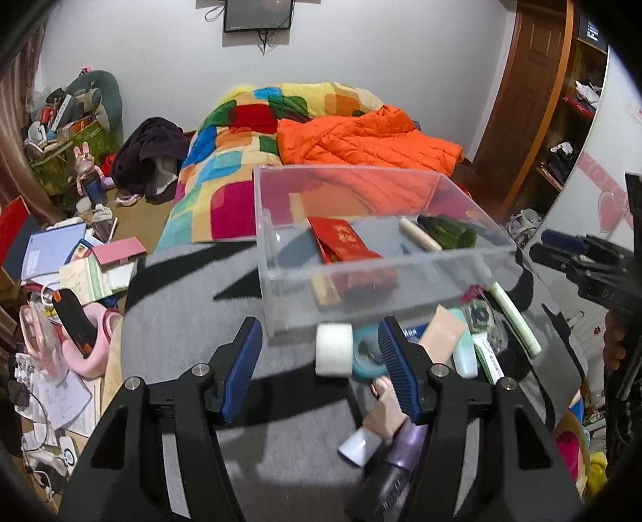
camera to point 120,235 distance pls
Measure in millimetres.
It's roughly 598mm from the lens.
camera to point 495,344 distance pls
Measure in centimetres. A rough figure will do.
20cm.
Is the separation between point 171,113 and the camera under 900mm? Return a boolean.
false
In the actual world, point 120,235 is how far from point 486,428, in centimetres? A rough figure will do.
Around 90cm, point to point.
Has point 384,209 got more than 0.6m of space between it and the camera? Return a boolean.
false
